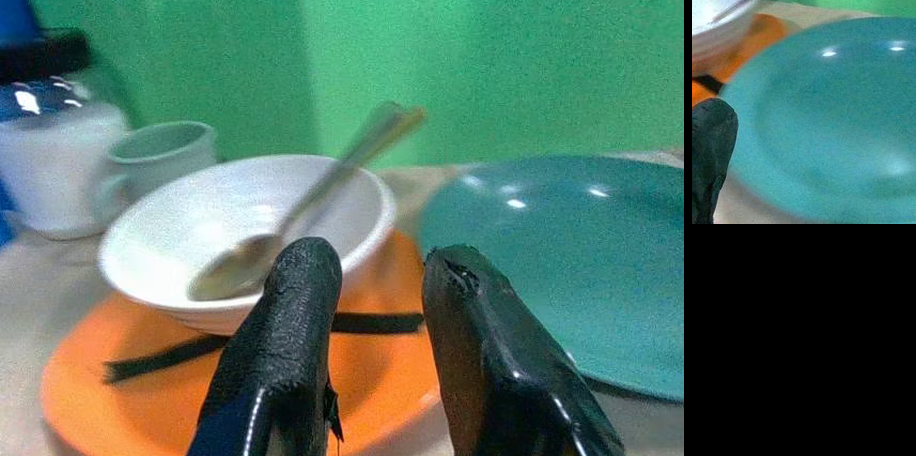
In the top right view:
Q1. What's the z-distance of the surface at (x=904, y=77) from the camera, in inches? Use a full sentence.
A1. The camera is separated from the surface at (x=904, y=77) by 10.6 inches.

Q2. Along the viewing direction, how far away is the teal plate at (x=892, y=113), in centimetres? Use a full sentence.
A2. Relative to the camera, the teal plate at (x=892, y=113) sits at a depth of 24.2 centimetres.

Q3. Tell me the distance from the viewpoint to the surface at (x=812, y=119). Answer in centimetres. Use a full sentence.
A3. Seen from the camera, the surface at (x=812, y=119) lies at a depth of 25.0 centimetres.

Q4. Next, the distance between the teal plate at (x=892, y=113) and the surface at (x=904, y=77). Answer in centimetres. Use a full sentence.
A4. A straight line from the teal plate at (x=892, y=113) to the surface at (x=904, y=77) would be 4.5 centimetres long.

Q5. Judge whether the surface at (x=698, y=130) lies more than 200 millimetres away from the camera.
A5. Nope

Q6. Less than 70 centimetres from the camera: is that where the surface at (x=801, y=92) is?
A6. Yep

